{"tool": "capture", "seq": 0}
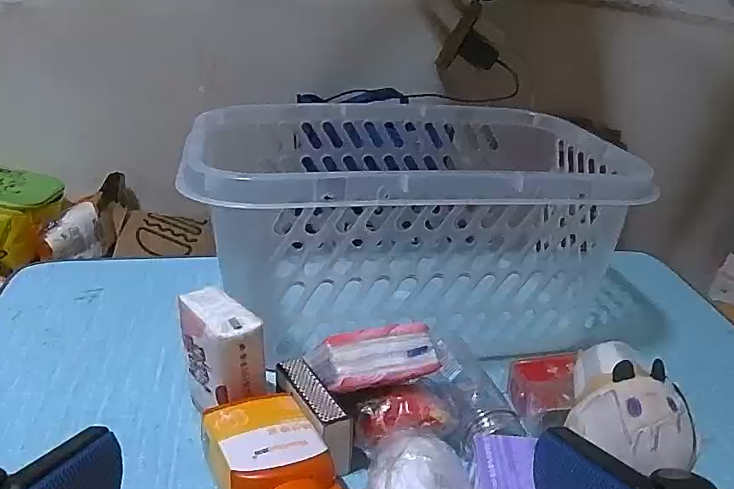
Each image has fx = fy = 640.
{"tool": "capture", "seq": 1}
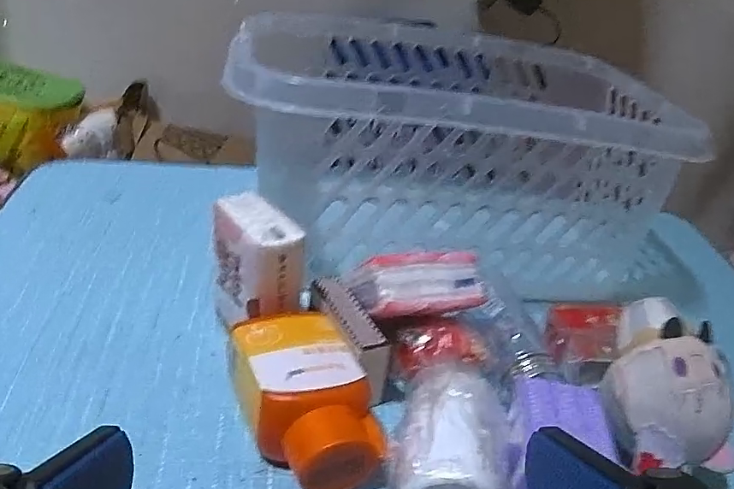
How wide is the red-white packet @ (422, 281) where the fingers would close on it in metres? 0.030 metres
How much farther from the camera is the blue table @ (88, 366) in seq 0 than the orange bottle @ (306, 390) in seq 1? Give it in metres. 0.141 metres
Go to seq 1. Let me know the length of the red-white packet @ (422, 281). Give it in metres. 0.063 metres
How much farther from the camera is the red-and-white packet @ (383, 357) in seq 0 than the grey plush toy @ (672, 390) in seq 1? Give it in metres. 0.057 metres
